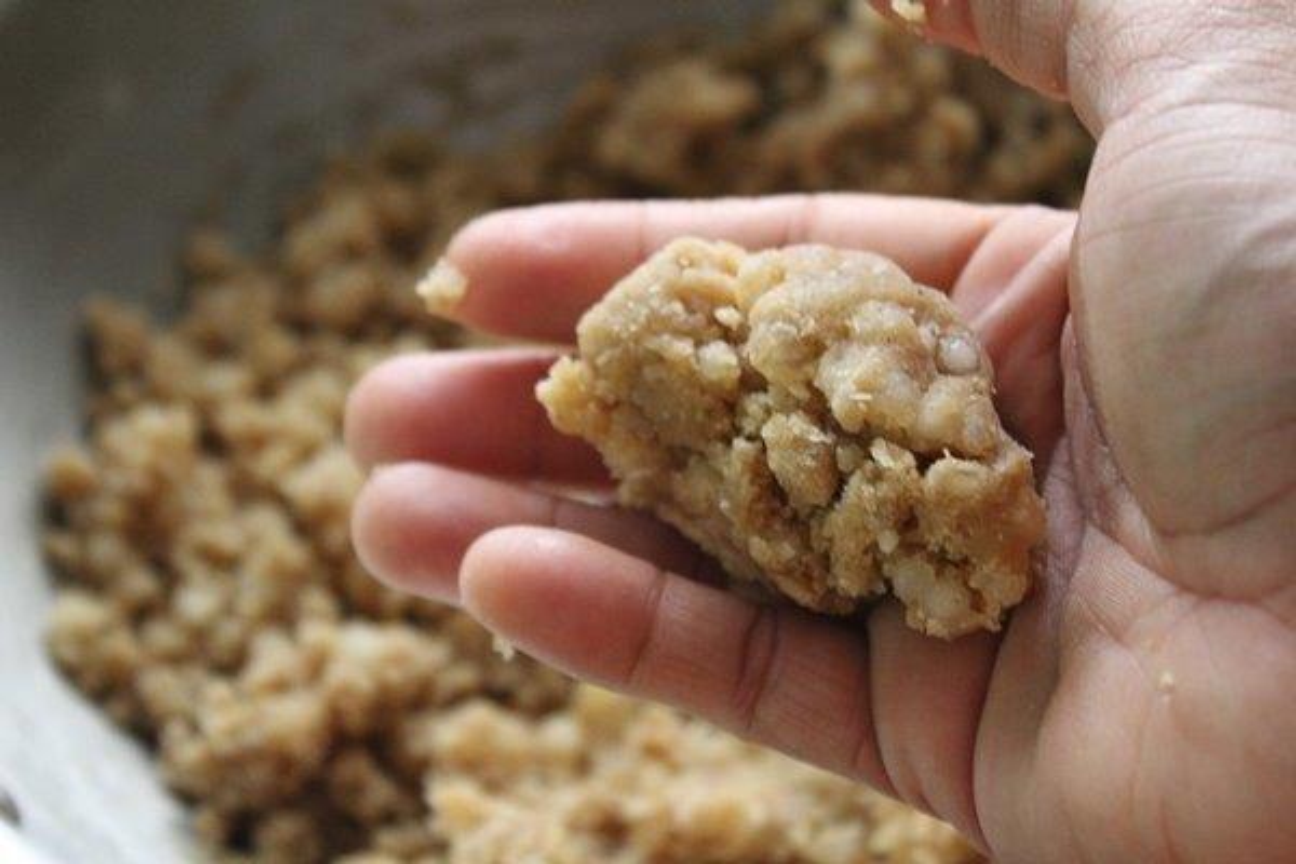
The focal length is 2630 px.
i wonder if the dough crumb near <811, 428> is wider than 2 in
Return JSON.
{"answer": false}

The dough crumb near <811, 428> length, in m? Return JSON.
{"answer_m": 0.057}

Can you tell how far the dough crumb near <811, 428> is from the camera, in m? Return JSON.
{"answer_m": 0.296}

